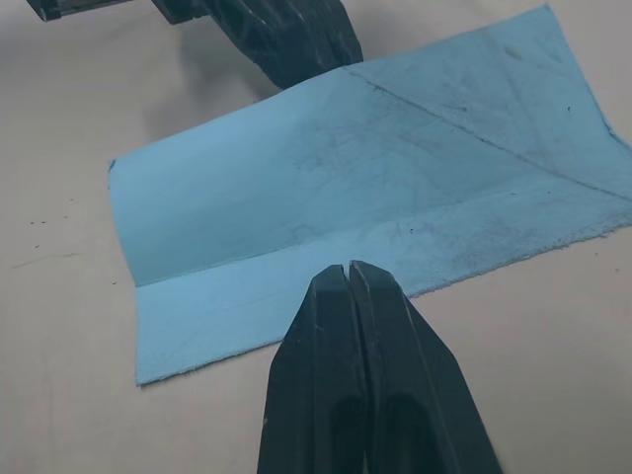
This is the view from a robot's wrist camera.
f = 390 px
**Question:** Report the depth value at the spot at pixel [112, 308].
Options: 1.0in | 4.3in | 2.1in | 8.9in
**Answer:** 4.3in

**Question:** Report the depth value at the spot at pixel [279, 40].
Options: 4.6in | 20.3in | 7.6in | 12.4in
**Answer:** 4.6in

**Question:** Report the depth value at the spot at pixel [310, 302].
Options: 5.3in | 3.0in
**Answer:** 3.0in

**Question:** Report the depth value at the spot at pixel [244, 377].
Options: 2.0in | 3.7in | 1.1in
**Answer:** 3.7in

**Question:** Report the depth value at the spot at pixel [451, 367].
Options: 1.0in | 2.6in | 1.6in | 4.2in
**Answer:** 2.6in

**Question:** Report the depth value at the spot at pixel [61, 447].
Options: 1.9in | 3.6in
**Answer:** 3.6in

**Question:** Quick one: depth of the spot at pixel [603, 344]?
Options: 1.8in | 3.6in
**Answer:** 3.6in

